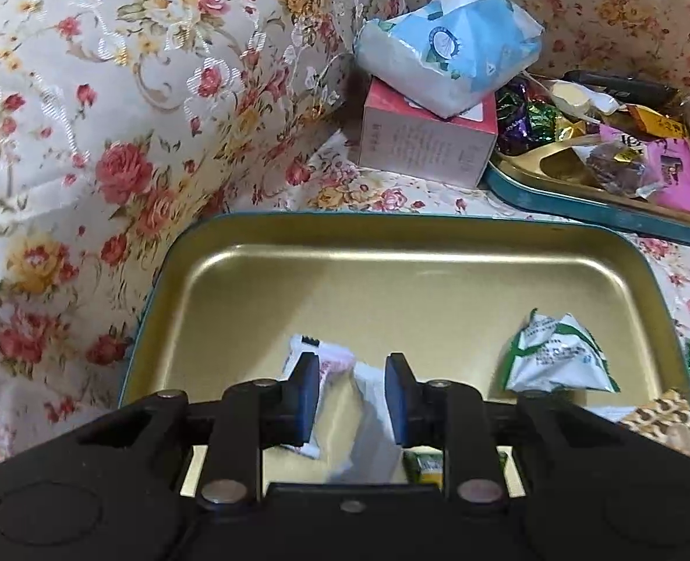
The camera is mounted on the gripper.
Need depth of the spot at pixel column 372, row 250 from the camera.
0.279 m

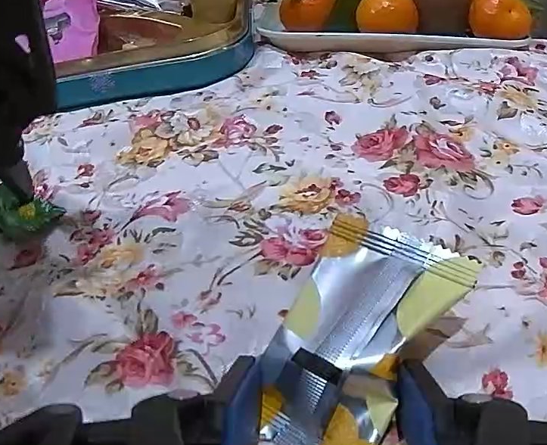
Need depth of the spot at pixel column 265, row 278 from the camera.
0.203 m

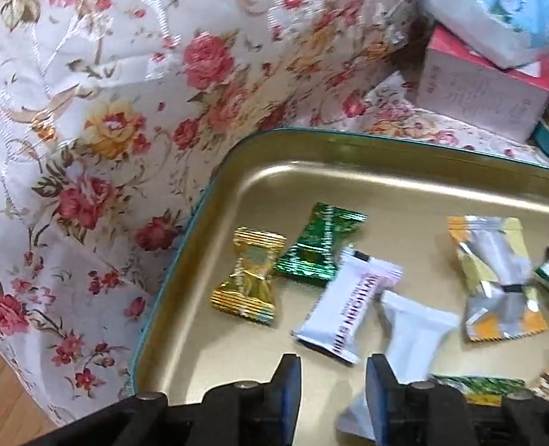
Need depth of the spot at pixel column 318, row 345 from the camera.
0.211 m

